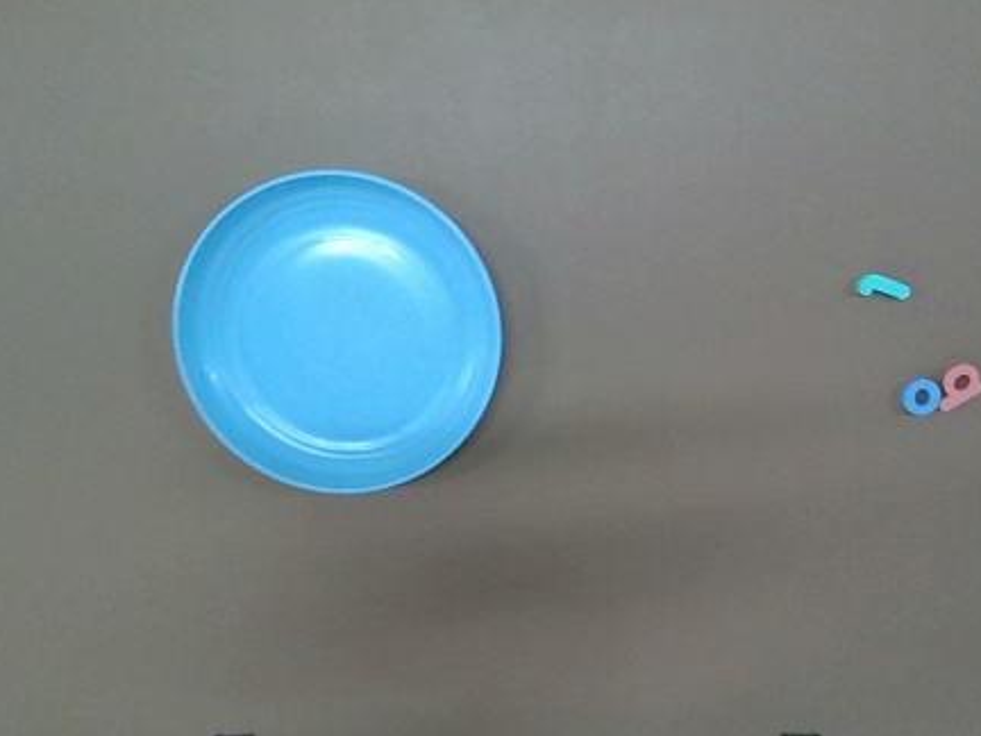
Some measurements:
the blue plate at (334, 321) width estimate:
19.6 cm
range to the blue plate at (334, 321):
55.0 cm
